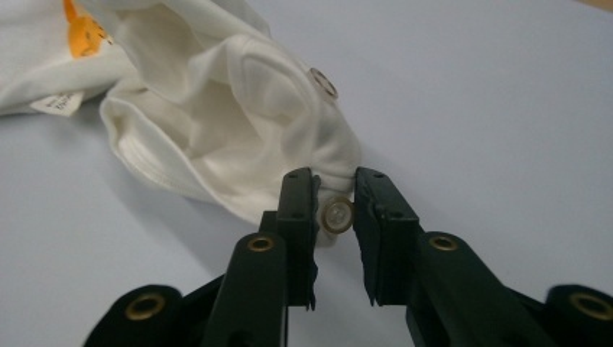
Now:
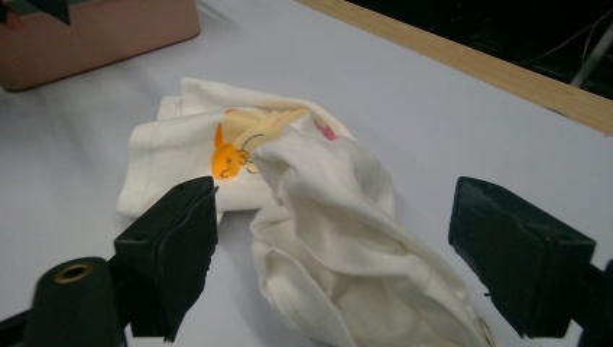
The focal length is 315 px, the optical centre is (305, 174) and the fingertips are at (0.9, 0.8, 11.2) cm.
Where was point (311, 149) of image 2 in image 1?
out of view
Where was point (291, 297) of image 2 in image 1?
[143, 152]
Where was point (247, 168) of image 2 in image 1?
[109, 40]
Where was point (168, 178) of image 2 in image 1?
[14, 62]
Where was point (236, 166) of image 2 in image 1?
[97, 41]
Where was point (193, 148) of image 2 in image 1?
[37, 23]
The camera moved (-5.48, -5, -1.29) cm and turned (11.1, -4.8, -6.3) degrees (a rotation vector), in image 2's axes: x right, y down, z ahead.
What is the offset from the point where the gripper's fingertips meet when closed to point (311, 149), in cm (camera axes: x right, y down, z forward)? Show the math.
In image 1: out of view, so can't triangulate
Depth by eye ≈ 16.0 cm
Right of the camera = (x - centre x) * depth / focal length = (311 - 305) * 16.0 / 315 = 0.3 cm
Down from the camera = (y - centre y) * depth / focal length = (149 - 174) * 16.0 / 315 = -1.3 cm
Offset = (right, down, depth) - fingertips = (0.3, -1.3, 16.0) - (0.9, 0.8, 11.2) = (-0.6, -2.1, 4.8) cm
Between the fingers? no
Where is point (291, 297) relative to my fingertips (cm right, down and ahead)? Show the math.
In image 1: (143, 152)
Lens distortion: small
Without the rotation = (143, 152) rotated by (-11.1, 4.8, 6.3) degrees = (175, 197)
Parallax in x = 175 - 291 = -116 px
Pixels from centre = 175 - 305 = -130 px
Depth = (focal length * move right - pixels from centre * move ahead) / parallax = (315 * (-5.48) - (-130) * (-1.29)) / (-116) = (-1726.2 - 167.7) / (-116) = -1893.9 / (-116) = 16.3 cm
Right of the camera = (x - centre x) * depth / focal length = (291 - 305) * 16.3 / 315 = -0.7 cm
Down from the camera = (y - centre y) * depth / focal length = (297 - 174) * 16.3 / 315 = 6.4 cm
Offset = (right, down, depth) - fingertips = (-0.7, 6.4, 16.3) - (0.9, 0.8, 11.2) = (-1.6, 5.6, 5.1) cm
Between the fingers? no
